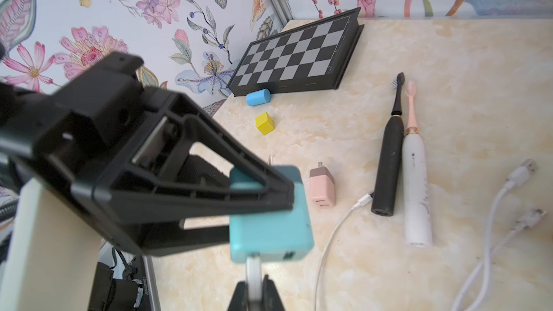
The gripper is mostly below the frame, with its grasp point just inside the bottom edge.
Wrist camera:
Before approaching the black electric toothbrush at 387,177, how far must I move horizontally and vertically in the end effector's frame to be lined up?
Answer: 168 millimetres right, 33 millimetres down.
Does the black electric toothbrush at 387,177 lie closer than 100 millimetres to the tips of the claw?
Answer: No.
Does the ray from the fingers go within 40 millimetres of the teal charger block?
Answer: Yes.
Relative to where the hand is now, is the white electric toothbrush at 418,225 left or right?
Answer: Right.
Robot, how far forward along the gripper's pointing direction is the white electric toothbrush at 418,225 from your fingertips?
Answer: Roughly 120 millimetres.
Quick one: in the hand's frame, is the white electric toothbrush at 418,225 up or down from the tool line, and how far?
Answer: 59 millimetres down.
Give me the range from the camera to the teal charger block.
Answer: Roughly 97 millimetres.
